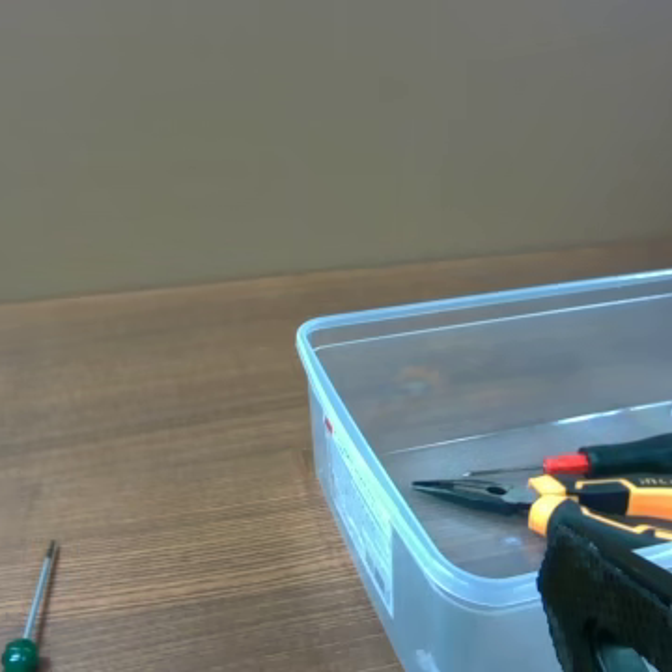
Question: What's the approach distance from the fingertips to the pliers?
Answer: 17.4 centimeters

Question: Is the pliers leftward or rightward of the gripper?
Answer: right

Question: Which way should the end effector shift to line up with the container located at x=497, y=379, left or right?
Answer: right

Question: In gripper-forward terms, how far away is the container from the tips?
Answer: 25.3 centimeters

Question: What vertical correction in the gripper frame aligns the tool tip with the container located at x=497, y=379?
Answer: 11.5 centimeters down

